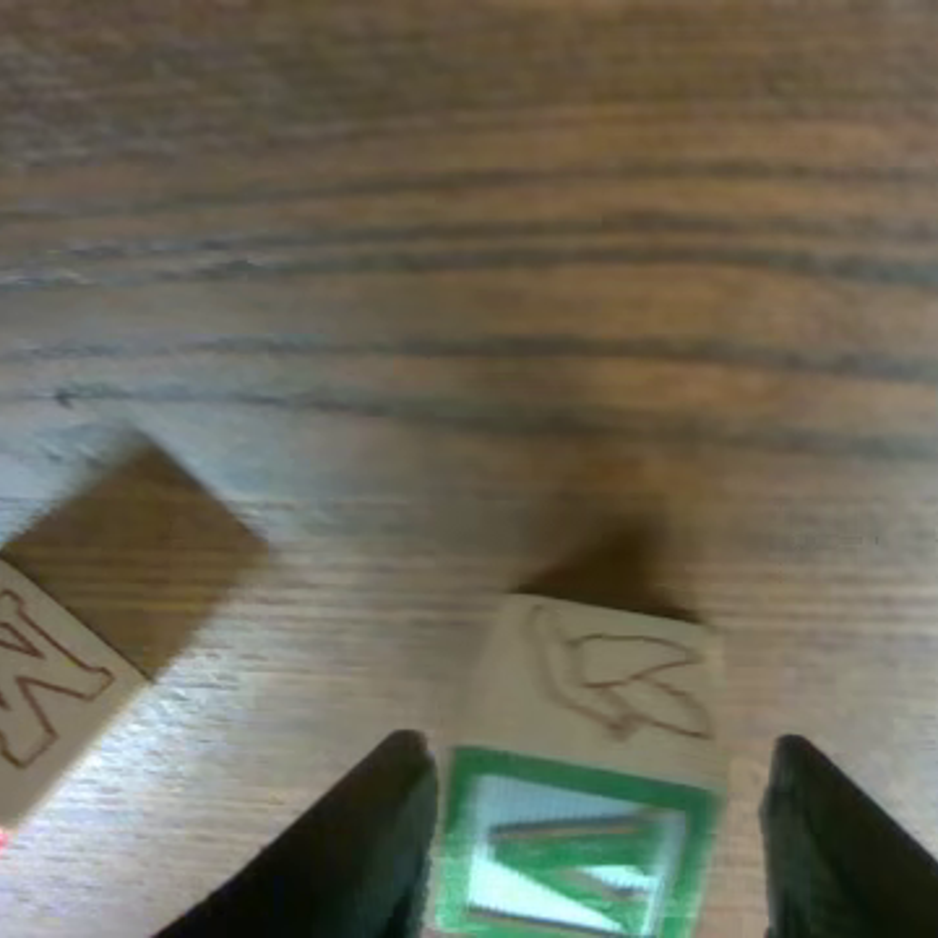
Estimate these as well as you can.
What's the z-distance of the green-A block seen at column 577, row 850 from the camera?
8.8cm
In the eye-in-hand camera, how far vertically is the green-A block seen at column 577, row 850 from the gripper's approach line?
down: 0.2cm
